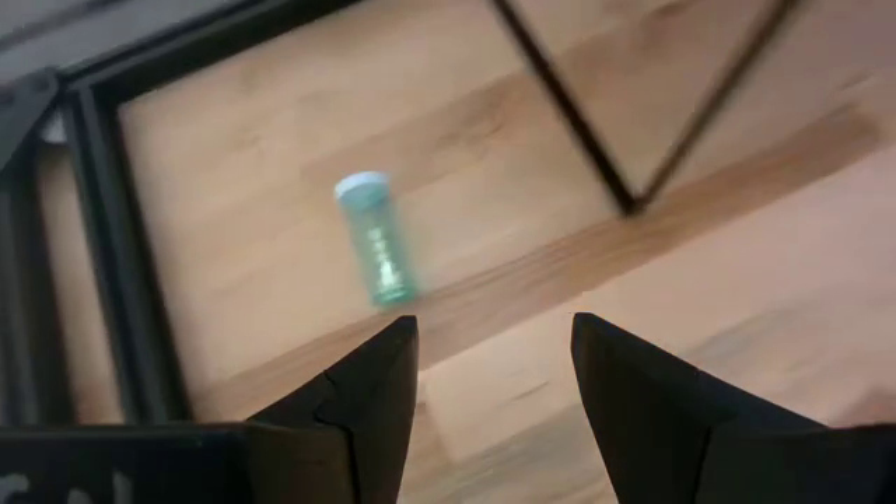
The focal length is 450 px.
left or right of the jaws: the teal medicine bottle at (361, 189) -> left
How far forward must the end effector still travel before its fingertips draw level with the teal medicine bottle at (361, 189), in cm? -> 14.4 cm
